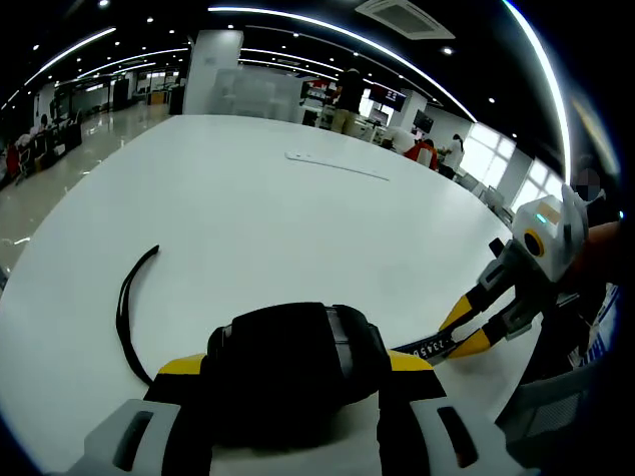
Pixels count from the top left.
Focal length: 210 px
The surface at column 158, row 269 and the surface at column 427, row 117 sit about 6305 mm from each other.
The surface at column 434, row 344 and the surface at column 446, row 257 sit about 185 mm from each other.
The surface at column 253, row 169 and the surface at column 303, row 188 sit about 98 mm from each other.
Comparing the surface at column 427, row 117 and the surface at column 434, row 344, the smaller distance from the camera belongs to the surface at column 434, row 344.
